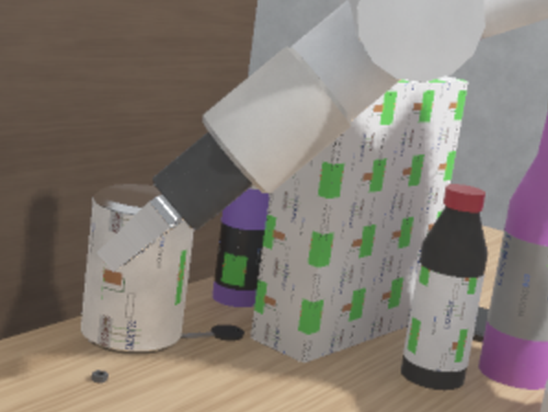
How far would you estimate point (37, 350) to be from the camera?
71.2 cm

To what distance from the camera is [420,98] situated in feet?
2.51

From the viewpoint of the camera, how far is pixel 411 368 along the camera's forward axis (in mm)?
732

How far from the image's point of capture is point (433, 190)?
81.6 centimetres

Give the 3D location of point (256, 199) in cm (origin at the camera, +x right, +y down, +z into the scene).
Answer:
(-1.4, -0.5, 82.4)

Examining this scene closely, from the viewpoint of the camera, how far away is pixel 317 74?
0.58 meters

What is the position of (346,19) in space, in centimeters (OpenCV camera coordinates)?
(4.3, -11.2, 58.1)

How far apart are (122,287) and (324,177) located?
163mm

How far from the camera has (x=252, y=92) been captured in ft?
1.92

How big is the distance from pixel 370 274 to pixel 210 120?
24.5 cm

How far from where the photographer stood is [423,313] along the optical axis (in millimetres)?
718

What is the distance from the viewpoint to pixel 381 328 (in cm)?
81.3
